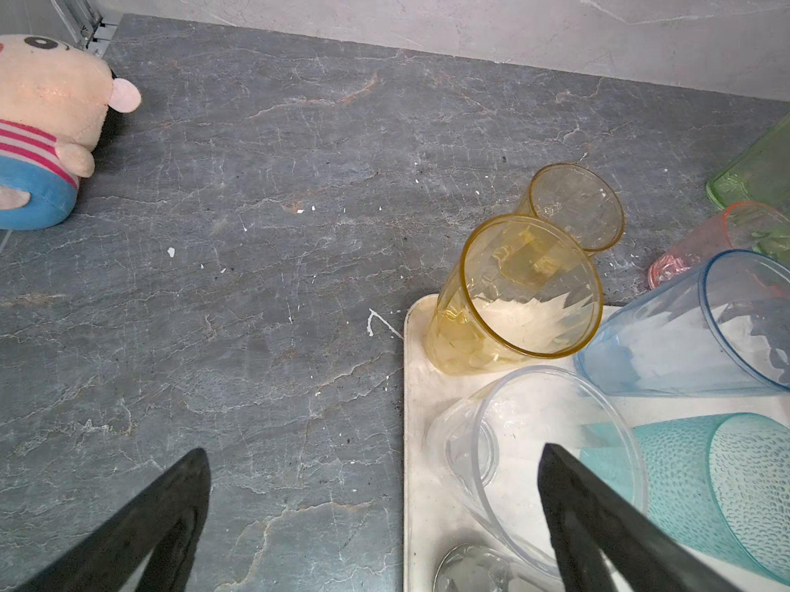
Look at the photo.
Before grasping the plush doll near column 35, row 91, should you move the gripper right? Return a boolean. false
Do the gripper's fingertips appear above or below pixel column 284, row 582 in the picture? above
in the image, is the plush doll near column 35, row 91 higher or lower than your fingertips higher
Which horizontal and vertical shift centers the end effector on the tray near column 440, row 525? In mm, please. right: 52 millimeters and down: 187 millimeters
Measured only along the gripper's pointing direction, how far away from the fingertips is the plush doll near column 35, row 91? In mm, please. 262 millimeters
